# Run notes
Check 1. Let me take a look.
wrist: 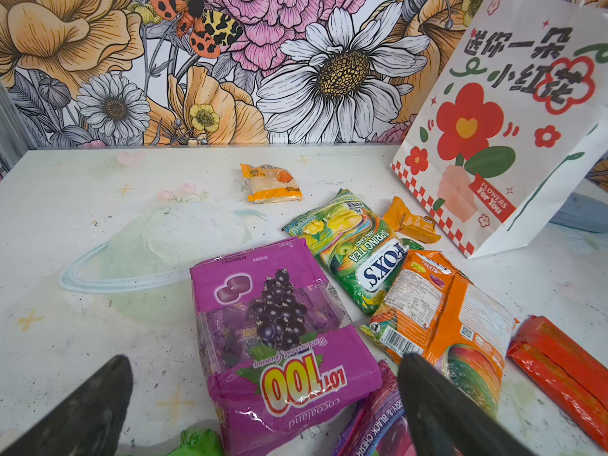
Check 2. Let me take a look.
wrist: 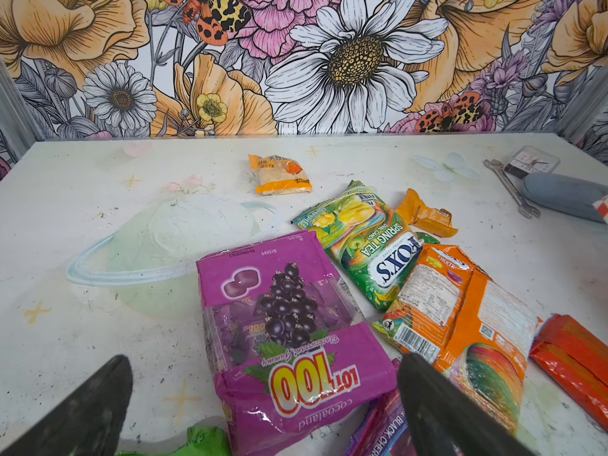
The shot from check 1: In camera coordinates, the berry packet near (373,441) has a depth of 23.0 cm.
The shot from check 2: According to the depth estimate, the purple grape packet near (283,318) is 23.4 cm from the camera.
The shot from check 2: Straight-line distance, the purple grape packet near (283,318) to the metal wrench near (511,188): 49.7 cm.
